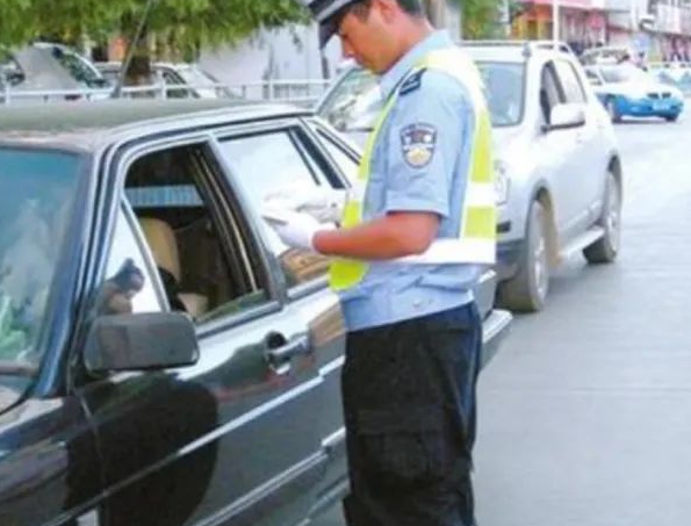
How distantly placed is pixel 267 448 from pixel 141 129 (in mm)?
937

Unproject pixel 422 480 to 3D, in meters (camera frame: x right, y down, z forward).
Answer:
(0.18, 0.50, 3.95)

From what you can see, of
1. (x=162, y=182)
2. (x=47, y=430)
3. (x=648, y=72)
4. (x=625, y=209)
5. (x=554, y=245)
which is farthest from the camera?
(x=648, y=72)

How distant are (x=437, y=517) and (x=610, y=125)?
9.99 metres

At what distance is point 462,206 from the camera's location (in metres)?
3.98

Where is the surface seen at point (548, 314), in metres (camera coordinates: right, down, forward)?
(1.31, 0.33, 10.99)

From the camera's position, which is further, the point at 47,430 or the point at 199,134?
the point at 199,134

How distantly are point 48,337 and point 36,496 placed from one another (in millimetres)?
441

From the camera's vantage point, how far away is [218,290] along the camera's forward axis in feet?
16.3

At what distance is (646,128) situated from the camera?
35614mm

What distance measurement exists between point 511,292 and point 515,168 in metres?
0.78

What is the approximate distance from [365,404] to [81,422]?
2.12 ft

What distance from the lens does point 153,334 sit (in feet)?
12.6

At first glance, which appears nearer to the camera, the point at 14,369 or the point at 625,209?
the point at 14,369

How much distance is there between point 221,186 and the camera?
5.00 m

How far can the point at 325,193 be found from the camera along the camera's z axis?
4.62m

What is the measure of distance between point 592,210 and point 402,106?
8.76 meters

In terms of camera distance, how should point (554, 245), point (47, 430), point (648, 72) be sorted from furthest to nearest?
point (648, 72), point (554, 245), point (47, 430)

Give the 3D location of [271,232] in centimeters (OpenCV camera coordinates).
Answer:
(-22, -9, 513)

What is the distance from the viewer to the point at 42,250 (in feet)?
13.6

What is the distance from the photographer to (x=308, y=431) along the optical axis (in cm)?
500

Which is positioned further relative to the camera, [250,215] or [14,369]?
[250,215]

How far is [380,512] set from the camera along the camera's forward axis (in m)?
4.02
